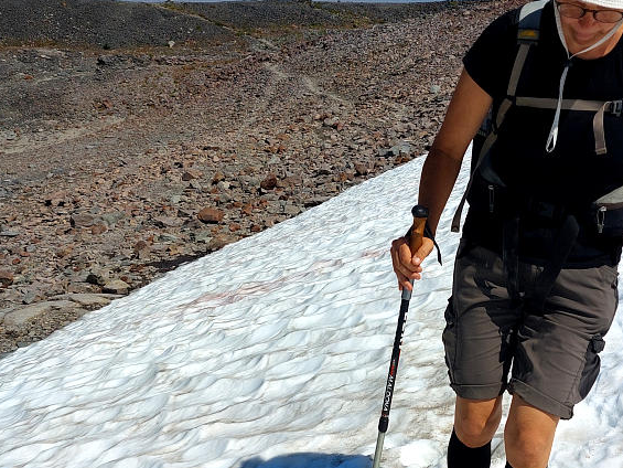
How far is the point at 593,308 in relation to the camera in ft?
7.86

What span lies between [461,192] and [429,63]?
18796mm

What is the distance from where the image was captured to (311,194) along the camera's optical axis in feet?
53.1

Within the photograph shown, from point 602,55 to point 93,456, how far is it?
482 cm

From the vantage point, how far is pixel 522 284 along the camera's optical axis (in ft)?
8.04

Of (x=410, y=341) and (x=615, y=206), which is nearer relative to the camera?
(x=615, y=206)

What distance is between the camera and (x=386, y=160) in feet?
57.2

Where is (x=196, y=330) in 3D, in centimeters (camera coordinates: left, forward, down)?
(134, 807, 115)

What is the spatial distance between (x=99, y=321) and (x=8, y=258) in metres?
5.00

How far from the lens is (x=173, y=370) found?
696cm

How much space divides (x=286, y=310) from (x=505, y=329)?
537 centimetres

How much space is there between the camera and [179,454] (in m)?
5.01

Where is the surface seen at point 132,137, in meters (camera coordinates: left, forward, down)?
(6.58, 26.30, -3.53)

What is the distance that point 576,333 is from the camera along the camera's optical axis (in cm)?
239

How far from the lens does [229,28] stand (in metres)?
54.8

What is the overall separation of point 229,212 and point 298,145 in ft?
17.5

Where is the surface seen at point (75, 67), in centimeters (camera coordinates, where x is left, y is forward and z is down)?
(1264, 3881, -887)

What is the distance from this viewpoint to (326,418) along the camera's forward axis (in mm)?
4929

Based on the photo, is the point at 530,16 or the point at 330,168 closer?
the point at 530,16

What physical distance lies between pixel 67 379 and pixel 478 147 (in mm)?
6366

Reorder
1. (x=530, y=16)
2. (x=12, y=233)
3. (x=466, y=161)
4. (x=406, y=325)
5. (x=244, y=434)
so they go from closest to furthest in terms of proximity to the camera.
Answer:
(x=530, y=16) → (x=244, y=434) → (x=406, y=325) → (x=466, y=161) → (x=12, y=233)

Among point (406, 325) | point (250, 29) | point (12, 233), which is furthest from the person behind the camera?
point (250, 29)
